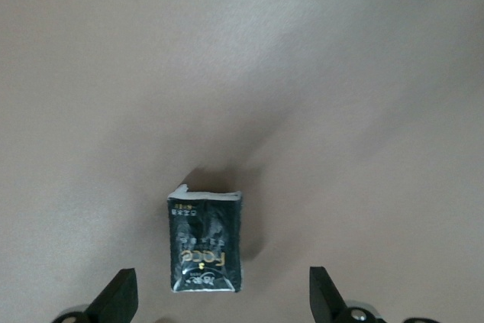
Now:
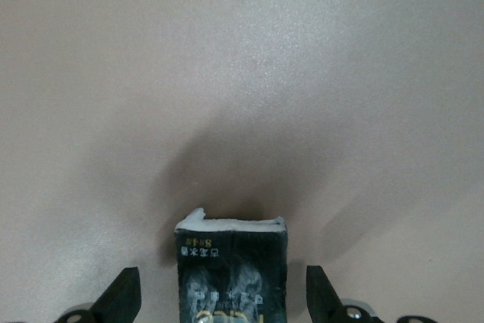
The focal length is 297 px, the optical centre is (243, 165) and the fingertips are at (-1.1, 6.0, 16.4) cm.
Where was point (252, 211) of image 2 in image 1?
[220, 185]
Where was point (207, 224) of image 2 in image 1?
[189, 194]
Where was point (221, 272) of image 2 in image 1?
[197, 225]
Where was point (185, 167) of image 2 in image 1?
[174, 154]
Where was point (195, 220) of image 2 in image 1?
[181, 192]
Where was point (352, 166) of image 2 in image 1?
[294, 145]
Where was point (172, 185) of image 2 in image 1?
[164, 167]
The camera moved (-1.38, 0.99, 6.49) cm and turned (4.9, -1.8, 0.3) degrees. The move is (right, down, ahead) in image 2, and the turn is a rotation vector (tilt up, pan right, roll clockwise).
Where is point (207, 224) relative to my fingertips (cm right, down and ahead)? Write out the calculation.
Same point in image 1: (189, 194)
Lens distortion: small
Corrected for the turn = (189, 194) rotated by (-4.9, 1.8, -0.3) degrees = (198, 220)
Parallax in x = 198 - 207 = -9 px, too small to triangulate
Depth: about 14.4 cm
Right of the camera = (x - centre x) * depth / focal length = (207 - 243) * 14.4 / 297 = -1.7 cm
Down from the camera = (y - centre y) * depth / focal length = (224 - 165) * 14.4 / 297 = 2.9 cm
From the fingertips = (right, down, depth) - fingertips = (-1.7, 2.9, 14.4) - (-1.1, 6.0, 16.4) = (-0.6, -3.1, -2.0) cm
If I closed now, would that point be between the fingertips? no
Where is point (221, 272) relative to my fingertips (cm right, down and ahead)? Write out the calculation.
Same point in image 1: (197, 225)
Lens distortion: small
Corrected for the turn = (197, 225) rotated by (-4.9, 1.8, -0.3) degrees = (206, 252)
Parallax in y = 252 - 272 = -20 px
Pixels from centre = 252 - 165 = 87 px
Depth = (focal length * move down - pixels from centre * move ahead) / parallax = (297 * 0.99 - 87 * 6.49) / (-20) = (294.03 - 564.63) / (-20) = -270.6 / (-20) = 13.5 cm
Right of the camera = (x - centre x) * depth / focal length = (221 - 243) * 13.5 / 297 = -1.0 cm
Down from the camera = (y - centre y) * depth / focal length = (272 - 165) * 13.5 / 297 = 4.9 cm
From the fingertips = (right, down, depth) - fingertips = (-1.0, 4.9, 13.5) - (-1.1, 6.0, 16.4) = (0.1, -1.1, -2.9) cm
If I closed now, would that point be between the fingertips? maybe
